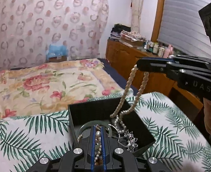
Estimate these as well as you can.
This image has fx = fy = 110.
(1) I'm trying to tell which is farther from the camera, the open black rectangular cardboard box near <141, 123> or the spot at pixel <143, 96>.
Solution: The spot at pixel <143, 96>
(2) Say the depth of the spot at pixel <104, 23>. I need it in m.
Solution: Approx. 1.868 meters
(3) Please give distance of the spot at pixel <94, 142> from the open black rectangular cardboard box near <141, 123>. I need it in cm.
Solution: Approx. 13.9 centimeters
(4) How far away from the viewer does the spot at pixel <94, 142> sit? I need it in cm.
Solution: Approx. 8.7 centimeters
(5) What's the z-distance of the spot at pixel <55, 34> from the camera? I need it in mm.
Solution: Approx. 1588 millimeters
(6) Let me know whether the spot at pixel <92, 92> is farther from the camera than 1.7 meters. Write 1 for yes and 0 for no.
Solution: 0
